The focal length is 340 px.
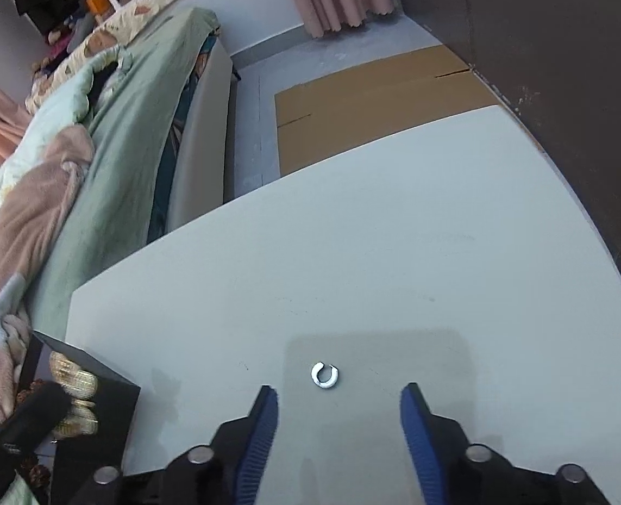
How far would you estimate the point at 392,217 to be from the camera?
0.640 feet

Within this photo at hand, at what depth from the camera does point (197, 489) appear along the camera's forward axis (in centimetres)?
6.0

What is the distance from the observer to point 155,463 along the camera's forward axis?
174mm

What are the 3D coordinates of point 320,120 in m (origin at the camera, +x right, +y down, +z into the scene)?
(0.027, -0.426, 1.021)

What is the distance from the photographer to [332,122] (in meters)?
0.995

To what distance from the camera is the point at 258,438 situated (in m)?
0.086

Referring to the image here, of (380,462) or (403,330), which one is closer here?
(380,462)

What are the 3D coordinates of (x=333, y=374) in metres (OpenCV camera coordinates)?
(0.011, 0.062, 0.163)

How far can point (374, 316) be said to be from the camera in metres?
0.170

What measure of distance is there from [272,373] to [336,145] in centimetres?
85.1

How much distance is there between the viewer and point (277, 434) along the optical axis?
15.8cm

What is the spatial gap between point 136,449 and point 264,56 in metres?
1.725

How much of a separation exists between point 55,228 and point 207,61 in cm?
91.1

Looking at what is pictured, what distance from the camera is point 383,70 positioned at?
1064 mm

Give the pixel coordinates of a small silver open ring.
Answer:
(325, 374)

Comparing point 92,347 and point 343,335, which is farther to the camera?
point 92,347

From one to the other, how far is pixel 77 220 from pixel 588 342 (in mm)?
578

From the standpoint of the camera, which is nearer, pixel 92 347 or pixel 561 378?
pixel 561 378
